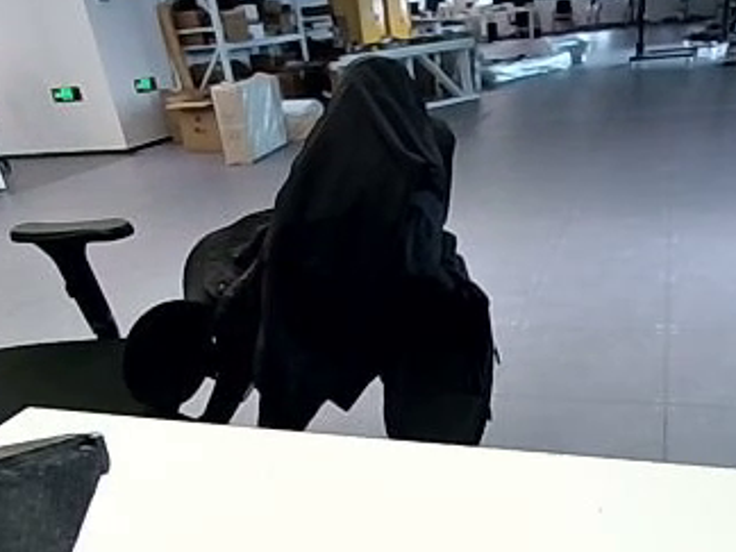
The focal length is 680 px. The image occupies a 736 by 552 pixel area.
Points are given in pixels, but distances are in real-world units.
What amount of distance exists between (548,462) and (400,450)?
0.096 metres

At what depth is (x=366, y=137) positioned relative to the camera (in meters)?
1.044

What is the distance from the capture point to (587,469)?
1.263 feet

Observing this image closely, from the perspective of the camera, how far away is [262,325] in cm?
108.3

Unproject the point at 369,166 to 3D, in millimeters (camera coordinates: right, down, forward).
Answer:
(5, -151, 1035)

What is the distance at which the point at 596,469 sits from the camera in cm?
38.3

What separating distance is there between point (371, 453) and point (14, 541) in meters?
0.370

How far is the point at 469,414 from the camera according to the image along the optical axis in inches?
50.18

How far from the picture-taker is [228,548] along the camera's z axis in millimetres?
374

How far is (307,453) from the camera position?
17.70 inches

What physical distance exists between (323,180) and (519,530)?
29.96 inches

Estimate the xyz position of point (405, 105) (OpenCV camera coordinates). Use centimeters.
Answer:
(6.0, -24.9, 109.7)

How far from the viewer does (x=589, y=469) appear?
0.385 metres

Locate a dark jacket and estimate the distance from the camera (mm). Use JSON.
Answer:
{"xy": [346, 253], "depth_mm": 1037}
